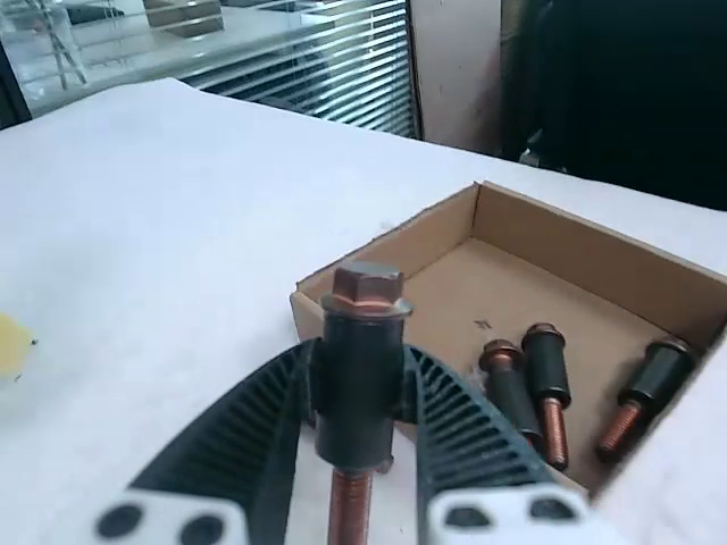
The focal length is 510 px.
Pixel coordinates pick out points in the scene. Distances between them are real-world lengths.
Q1. How far is it from the point at <566, 457> over to the point at <308, 319>? Use a full sentence.
A1. The direct distance between the point at <566, 457> and the point at <308, 319> works out to 12.4 cm.

Q2. How far into the scene is the point at <635, 372>, counting from the camera? Use a full sentence.
A2. The depth of the point at <635, 372> is 24.0 cm.

Q3. Between the point at <637, 510> and the point at <210, 486>, what's closest to the camera? Use a full sentence.
A3. Measured from the camera, the closer of the point at <637, 510> and the point at <210, 486> is the point at <210, 486>.

Q4. Find the real distance, not the image one, between the point at <705, 278> and the point at <635, 372>. Use a full sentence.
A4. The direct distance between the point at <705, 278> and the point at <635, 372> works out to 5.9 cm.

Q5. Is the point at <705, 278> more remote from the camera than the point at <207, 444>? Return a boolean.
A5. True

Q6. the depth at the point at <566, 457>? Use a full sentence.
A6. The depth of the point at <566, 457> is 20.9 cm.

